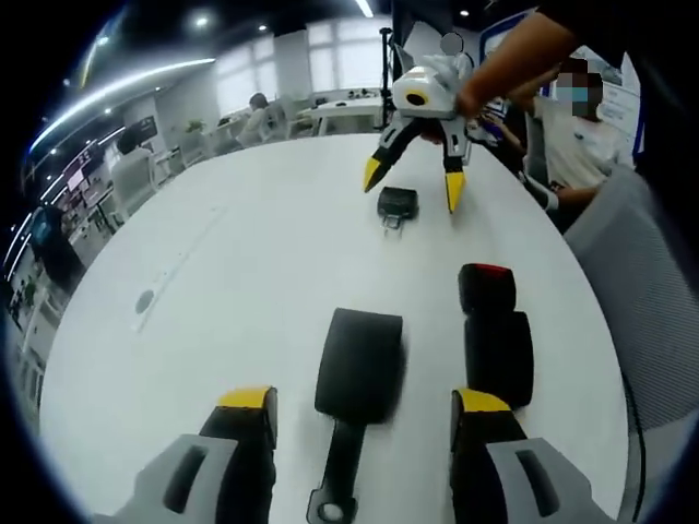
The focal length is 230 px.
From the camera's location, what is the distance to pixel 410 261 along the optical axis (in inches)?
9.62

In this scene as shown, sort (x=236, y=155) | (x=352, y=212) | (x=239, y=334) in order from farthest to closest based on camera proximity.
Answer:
1. (x=236, y=155)
2. (x=352, y=212)
3. (x=239, y=334)

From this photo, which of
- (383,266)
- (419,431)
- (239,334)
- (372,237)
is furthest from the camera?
(372,237)

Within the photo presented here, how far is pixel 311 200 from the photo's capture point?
1.150ft

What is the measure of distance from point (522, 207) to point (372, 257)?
306 millimetres

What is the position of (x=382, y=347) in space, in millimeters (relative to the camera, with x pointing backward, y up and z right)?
(-151, -44, 15)

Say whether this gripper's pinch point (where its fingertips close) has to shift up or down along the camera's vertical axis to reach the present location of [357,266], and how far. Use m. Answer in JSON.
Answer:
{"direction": "up", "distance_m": 0.074}

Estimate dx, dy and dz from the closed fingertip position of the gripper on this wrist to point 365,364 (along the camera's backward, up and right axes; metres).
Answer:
(-0.028, 0.005, 0.000)

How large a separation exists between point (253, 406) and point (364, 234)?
0.764 feet

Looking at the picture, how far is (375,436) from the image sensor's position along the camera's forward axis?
0.13 metres

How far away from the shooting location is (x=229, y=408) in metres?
0.08

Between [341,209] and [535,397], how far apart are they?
1.075 ft

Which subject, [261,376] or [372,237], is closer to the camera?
[261,376]

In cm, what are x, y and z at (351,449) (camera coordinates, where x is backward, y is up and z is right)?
(-12.3, -10.9, -0.6)

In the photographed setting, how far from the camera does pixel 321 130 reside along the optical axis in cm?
208.8

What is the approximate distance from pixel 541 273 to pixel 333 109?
236.0 centimetres

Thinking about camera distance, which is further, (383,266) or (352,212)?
(352,212)

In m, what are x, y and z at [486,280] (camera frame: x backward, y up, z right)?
(-0.182, 0.001, 0.110)

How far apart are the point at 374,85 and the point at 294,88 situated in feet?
5.11

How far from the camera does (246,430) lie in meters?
0.07

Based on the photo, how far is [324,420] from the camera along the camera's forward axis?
0.14 meters

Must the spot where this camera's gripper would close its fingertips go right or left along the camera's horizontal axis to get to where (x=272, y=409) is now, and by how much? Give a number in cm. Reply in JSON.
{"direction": "left", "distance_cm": 4.7}

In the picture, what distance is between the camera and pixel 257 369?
16.9 cm

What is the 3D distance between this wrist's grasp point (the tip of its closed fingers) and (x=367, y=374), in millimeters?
24

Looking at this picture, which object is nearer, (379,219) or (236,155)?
(379,219)

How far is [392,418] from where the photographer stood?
5.56 inches

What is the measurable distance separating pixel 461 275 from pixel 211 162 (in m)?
0.96
